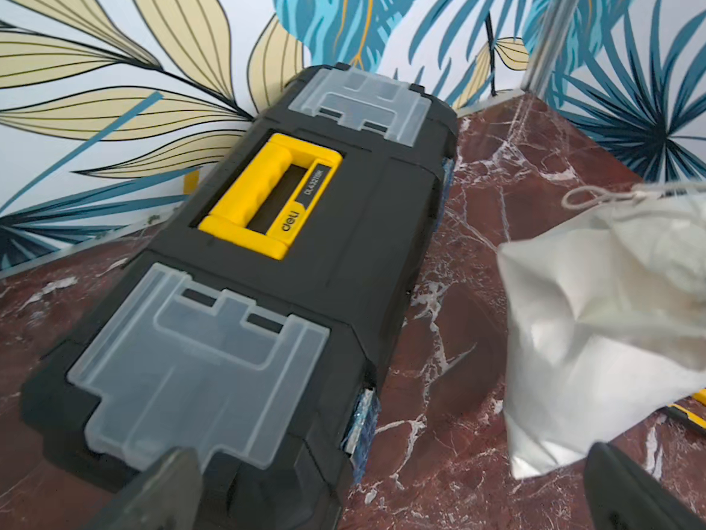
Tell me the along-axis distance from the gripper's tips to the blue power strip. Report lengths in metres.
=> Not in the image.
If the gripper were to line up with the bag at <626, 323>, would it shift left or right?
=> Right.
